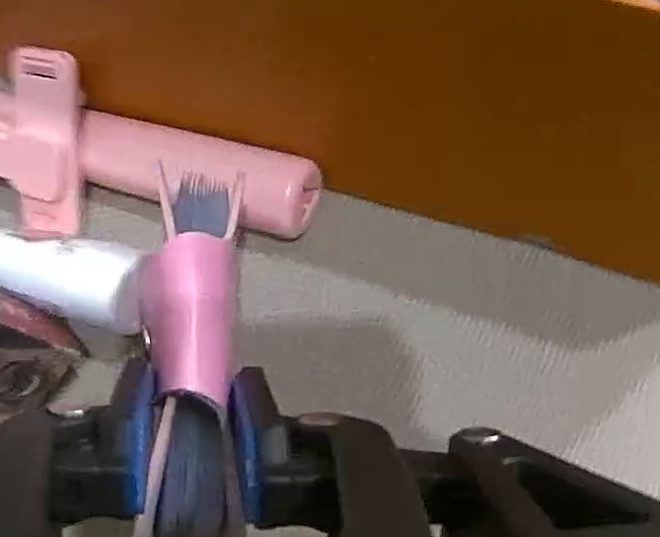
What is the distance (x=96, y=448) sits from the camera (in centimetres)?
9.4

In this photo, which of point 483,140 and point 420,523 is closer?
point 420,523

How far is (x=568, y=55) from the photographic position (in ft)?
0.48

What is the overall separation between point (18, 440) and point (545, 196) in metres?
0.16

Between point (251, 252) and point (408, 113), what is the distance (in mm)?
87

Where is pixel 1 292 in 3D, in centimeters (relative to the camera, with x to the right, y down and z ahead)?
(-10.1, 0.9, 21.2)

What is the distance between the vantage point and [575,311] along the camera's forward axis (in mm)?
229

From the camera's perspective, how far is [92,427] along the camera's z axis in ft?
0.32

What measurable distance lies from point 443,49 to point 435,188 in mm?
69

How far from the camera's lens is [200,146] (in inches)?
9.72

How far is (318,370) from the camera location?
23.6 cm

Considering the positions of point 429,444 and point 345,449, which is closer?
point 345,449

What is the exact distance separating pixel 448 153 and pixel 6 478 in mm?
159

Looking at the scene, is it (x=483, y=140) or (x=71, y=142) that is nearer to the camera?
(x=483, y=140)

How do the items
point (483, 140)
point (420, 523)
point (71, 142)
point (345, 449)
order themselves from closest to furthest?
point (420, 523) → point (345, 449) → point (483, 140) → point (71, 142)

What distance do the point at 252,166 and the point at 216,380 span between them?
115 mm

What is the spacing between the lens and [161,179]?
24.6 centimetres

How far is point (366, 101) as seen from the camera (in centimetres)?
19.7

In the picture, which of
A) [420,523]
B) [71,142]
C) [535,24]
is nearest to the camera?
[420,523]

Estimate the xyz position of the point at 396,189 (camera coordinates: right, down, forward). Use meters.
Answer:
(0.022, -0.026, 0.239)

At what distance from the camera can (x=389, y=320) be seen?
0.782 ft

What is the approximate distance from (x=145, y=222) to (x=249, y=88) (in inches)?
3.13

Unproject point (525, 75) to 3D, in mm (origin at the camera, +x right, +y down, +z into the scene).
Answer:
(45, -42, 159)
